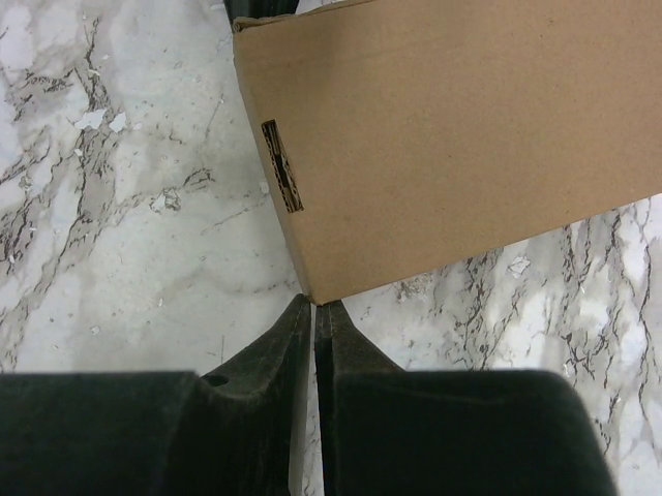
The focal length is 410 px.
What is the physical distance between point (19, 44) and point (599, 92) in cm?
22.7

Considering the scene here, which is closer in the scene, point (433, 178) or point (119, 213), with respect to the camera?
point (433, 178)

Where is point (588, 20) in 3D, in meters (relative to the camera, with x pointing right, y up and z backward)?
(0.090, 0.081, -0.142)

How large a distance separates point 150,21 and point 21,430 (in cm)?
19.1

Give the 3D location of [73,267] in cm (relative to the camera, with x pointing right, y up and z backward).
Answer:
(-10.7, -0.7, -16.7)

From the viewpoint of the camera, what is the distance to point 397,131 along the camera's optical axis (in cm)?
13.3

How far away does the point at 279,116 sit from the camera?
0.129 m

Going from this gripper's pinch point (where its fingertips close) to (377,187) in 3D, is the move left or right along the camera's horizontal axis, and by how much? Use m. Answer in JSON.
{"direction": "right", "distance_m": 0.021}

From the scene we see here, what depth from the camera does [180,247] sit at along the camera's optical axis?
17.3cm

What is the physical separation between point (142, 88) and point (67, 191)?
5.4 cm

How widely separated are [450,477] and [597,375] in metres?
0.210

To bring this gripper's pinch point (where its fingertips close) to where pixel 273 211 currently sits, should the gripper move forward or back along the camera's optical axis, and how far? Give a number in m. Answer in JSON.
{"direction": "forward", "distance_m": 0.029}

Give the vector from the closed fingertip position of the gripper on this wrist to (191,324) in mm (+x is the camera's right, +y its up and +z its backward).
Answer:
(-53, -14, -23)

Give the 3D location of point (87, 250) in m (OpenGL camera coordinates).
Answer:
(-0.102, 0.000, -0.168)

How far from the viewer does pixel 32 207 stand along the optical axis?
0.166 metres

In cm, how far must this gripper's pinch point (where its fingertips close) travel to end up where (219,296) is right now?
4.9

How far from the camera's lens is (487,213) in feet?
0.444

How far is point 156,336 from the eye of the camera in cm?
17.0

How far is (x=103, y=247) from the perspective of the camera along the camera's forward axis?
6.65 inches

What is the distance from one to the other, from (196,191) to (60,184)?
0.055m

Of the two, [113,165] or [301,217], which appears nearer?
[301,217]

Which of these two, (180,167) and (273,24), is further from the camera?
(180,167)

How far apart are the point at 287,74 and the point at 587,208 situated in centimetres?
11.0

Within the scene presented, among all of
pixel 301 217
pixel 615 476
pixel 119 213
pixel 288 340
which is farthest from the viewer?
pixel 615 476

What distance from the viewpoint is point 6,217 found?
164 mm

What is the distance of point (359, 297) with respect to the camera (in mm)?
182

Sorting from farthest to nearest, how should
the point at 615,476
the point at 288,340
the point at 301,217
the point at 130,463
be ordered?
the point at 615,476 > the point at 301,217 > the point at 288,340 > the point at 130,463
